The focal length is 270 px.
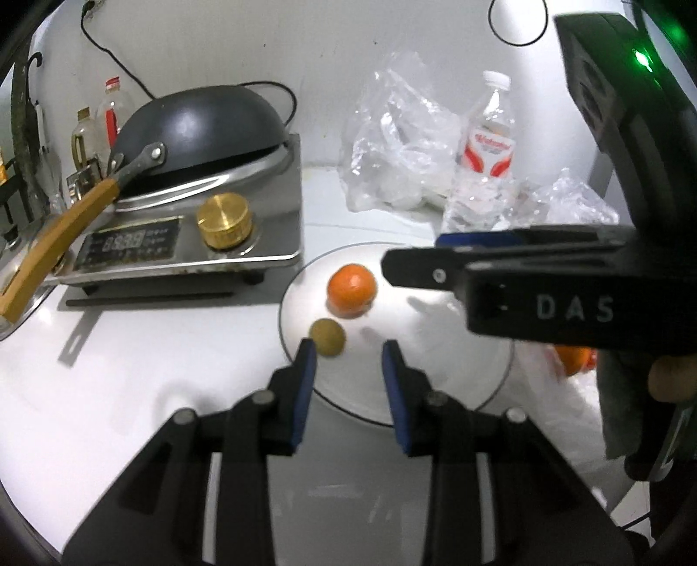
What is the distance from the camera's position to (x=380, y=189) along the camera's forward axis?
0.369 metres

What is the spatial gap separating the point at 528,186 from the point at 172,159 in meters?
0.524

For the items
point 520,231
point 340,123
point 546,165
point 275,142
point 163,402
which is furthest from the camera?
point 546,165

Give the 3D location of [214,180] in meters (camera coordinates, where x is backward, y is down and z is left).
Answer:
(-0.229, -0.101, 0.131)

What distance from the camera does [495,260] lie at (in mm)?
69

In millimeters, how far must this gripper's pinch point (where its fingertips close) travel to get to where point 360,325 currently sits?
79

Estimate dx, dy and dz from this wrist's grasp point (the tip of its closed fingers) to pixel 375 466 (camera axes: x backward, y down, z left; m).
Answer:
(-0.001, 0.077, -0.018)

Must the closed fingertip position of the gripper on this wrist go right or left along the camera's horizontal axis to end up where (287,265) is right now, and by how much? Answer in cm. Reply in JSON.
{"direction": "left", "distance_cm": 4.1}

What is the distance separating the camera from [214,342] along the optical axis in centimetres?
19.2

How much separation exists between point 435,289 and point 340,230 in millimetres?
244

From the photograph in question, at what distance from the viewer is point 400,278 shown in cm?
12.2

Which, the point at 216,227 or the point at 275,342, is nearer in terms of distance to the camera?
the point at 216,227

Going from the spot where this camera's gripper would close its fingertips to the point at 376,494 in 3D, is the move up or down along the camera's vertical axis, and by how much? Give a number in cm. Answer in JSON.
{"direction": "down", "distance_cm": 8.9}

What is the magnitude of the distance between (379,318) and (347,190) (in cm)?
22.9

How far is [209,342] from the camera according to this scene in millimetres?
191

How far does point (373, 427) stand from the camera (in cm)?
15.2

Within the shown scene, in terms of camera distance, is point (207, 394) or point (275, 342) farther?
point (275, 342)

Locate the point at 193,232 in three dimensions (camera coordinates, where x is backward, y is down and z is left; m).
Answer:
(-0.183, -0.038, 0.120)

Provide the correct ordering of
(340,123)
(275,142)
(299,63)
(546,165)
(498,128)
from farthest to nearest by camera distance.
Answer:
(546,165) → (340,123) → (299,63) → (275,142) → (498,128)

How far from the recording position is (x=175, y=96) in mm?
229

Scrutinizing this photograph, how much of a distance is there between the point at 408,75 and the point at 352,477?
0.479 meters

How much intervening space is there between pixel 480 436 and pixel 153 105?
43.0 cm

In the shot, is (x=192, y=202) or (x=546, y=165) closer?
(x=192, y=202)

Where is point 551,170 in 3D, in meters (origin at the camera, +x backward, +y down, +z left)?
(-0.592, -0.341, -0.633)

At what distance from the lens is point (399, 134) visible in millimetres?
303

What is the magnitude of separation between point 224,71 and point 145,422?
60.1 centimetres

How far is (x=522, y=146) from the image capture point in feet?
1.789
